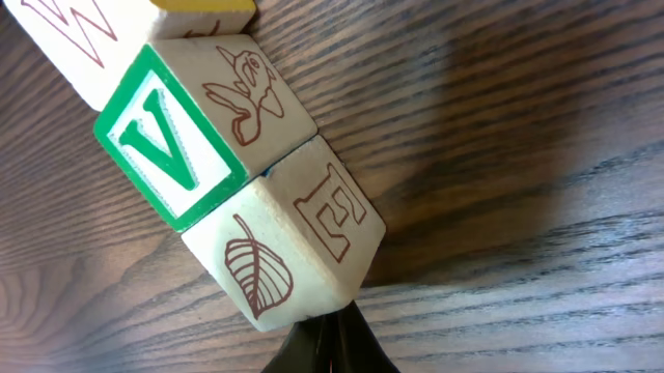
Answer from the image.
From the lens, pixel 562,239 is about 7.5 centimetres away.
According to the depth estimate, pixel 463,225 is 8.2 centimetres from the camera.
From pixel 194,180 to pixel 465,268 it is 6.9 centimetres.
